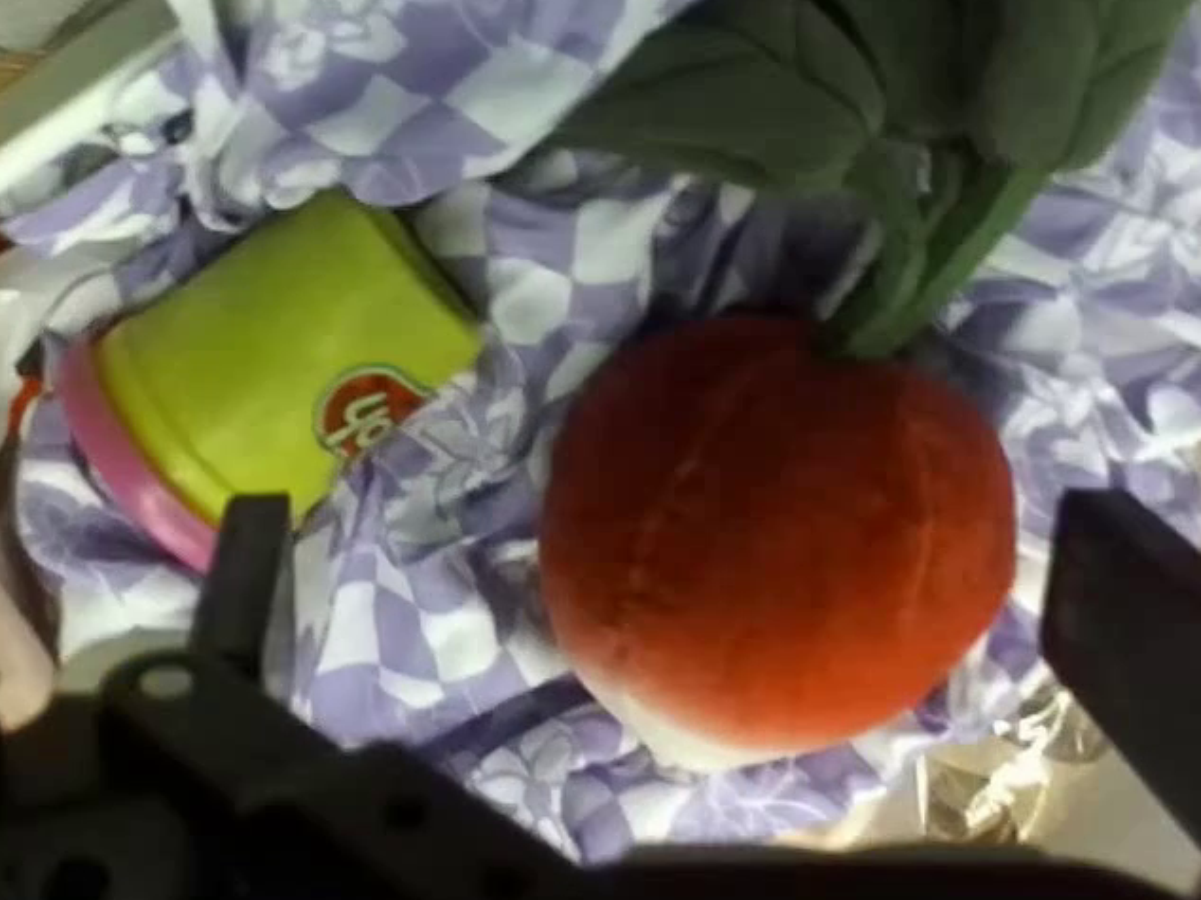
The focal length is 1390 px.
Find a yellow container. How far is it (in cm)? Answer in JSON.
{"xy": [271, 349], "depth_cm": 21.3}
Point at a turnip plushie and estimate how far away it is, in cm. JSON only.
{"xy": [773, 531], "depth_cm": 20.4}
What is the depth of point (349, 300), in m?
0.212
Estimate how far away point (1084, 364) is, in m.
0.237
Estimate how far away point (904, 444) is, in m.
0.208
